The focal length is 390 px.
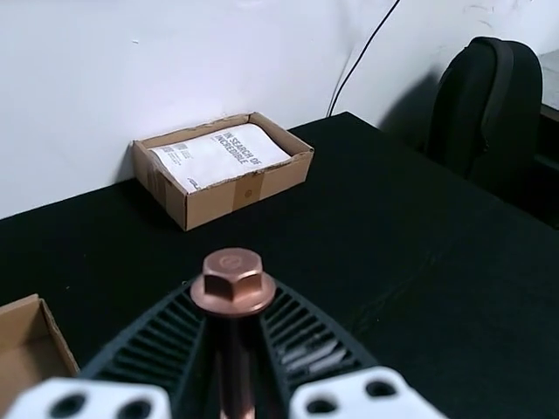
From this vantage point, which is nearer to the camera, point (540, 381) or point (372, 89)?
point (540, 381)

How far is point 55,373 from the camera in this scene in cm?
32.8

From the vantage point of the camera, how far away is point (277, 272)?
1.474 feet

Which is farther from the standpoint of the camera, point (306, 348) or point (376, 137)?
point (376, 137)

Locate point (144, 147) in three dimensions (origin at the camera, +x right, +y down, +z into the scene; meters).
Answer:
(-0.174, -0.077, 0.507)

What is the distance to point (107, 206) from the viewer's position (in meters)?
0.513

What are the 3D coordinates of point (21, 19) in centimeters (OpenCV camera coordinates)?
(-24.7, -17.9, 37.4)

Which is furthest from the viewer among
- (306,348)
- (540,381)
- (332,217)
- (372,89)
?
(372,89)

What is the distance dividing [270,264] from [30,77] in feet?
1.054

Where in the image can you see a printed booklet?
(222, 166)

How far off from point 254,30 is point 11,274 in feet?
1.342

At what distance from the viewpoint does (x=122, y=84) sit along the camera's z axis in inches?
18.35

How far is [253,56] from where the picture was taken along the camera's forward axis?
0.551 meters

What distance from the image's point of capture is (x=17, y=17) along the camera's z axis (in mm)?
371

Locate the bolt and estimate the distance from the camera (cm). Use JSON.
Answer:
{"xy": [233, 282], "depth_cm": 10.3}

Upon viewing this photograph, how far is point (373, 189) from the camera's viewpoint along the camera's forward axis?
23.58 inches

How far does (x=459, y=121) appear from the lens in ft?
2.407

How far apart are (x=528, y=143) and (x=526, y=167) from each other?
65mm

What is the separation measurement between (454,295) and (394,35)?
1.555ft
